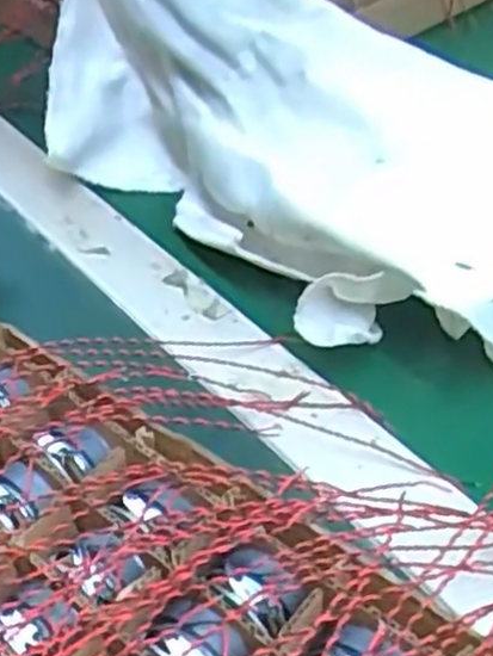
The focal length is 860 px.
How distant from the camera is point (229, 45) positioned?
0.422m

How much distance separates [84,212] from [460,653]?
1.006ft

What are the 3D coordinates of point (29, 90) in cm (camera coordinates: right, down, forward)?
(-13.4, -14.6, 53.9)

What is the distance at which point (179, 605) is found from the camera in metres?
0.246

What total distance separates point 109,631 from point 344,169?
9.12 inches

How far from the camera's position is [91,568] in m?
0.256

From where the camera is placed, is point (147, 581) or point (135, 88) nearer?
point (147, 581)

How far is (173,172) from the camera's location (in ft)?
1.573

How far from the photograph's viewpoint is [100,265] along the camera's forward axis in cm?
42.8

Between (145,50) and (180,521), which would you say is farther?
(145,50)

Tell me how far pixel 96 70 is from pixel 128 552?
0.288 m

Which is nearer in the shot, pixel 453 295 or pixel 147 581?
pixel 147 581

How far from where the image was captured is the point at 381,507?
27.7cm

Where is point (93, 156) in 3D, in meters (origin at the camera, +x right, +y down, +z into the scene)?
(-0.082, -0.091, 0.468)

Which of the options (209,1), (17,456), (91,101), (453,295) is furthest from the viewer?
(91,101)

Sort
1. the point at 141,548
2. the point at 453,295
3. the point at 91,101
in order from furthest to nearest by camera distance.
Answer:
the point at 91,101, the point at 453,295, the point at 141,548

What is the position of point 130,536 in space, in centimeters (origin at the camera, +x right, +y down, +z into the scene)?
(-3.6, 6.6, 26.4)

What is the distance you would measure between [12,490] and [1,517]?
0.55 inches

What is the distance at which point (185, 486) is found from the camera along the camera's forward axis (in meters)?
0.277

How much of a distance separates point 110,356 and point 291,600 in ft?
0.415

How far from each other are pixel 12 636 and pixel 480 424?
0.211 meters

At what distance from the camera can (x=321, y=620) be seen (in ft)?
0.780

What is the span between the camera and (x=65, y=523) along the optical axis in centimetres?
26.8
